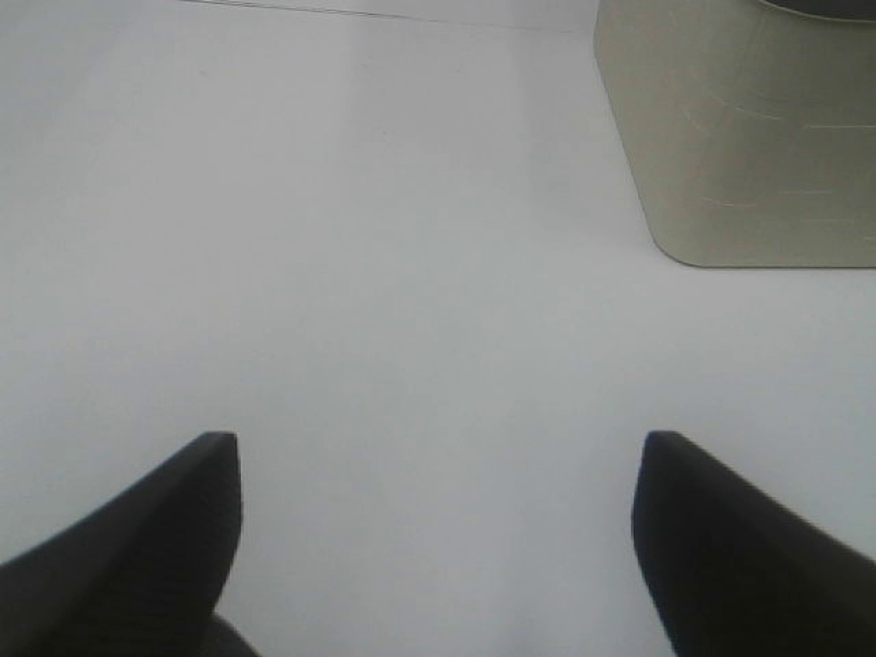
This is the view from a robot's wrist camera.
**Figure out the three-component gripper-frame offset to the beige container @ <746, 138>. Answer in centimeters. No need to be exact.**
17 cm to the right / 2 cm up / 28 cm forward.

